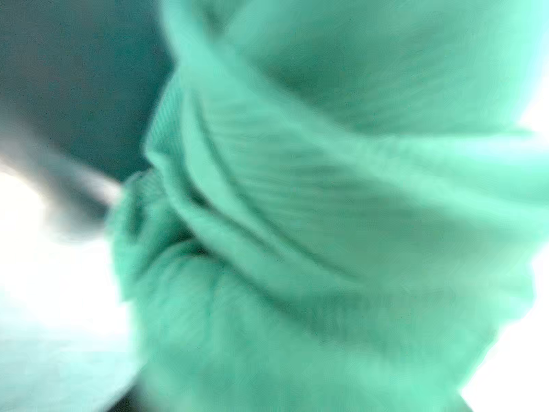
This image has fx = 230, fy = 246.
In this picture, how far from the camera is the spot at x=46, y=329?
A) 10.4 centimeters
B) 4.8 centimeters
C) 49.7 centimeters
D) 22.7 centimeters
A) 10.4 centimeters

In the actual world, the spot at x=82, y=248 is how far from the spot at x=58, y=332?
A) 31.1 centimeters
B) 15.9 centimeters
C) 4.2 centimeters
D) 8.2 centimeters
C) 4.2 centimeters

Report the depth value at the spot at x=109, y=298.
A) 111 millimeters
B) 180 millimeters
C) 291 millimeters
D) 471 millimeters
A) 111 millimeters

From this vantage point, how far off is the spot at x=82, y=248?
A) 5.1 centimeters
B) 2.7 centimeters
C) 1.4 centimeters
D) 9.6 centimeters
D) 9.6 centimeters

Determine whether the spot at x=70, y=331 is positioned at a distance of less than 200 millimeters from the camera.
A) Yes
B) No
A) Yes

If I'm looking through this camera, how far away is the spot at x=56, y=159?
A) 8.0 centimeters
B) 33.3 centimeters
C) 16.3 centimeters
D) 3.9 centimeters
A) 8.0 centimeters

